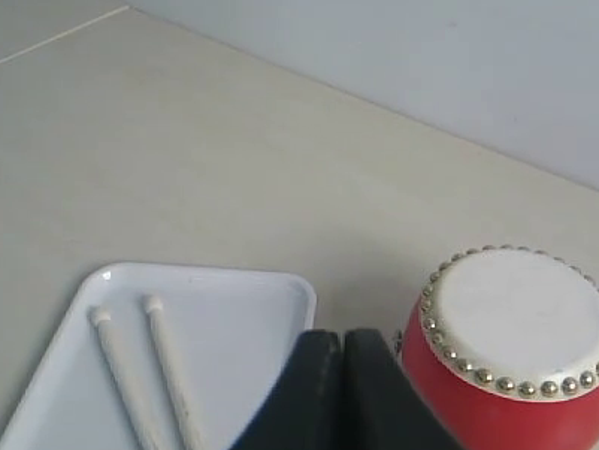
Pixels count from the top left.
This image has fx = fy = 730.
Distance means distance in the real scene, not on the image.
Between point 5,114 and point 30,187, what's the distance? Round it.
~6 inches.

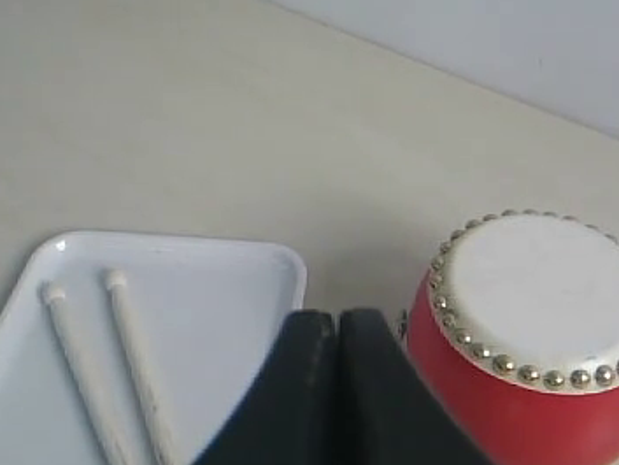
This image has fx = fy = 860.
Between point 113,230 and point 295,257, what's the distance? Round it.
~6 inches.

